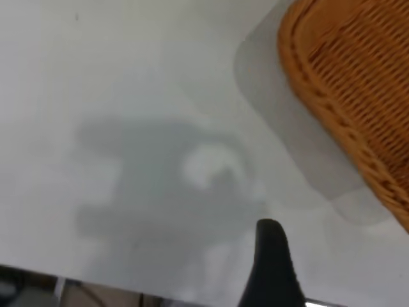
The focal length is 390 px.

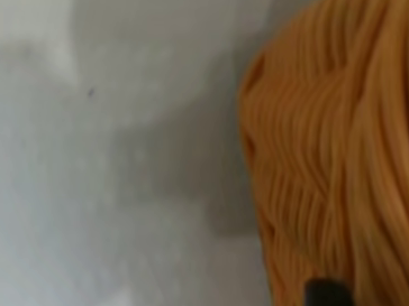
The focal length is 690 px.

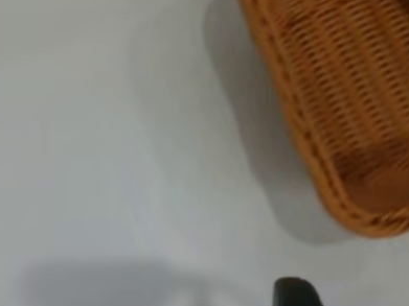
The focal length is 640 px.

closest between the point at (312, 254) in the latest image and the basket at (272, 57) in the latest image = basket at (272, 57) in the latest image
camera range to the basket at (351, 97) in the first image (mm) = 352
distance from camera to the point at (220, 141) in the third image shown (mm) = 464
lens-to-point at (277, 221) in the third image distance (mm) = 457
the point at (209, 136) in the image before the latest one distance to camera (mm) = 193
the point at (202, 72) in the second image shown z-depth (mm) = 186
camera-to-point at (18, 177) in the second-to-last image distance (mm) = 170
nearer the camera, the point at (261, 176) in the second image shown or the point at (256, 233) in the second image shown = point at (261, 176) in the second image shown
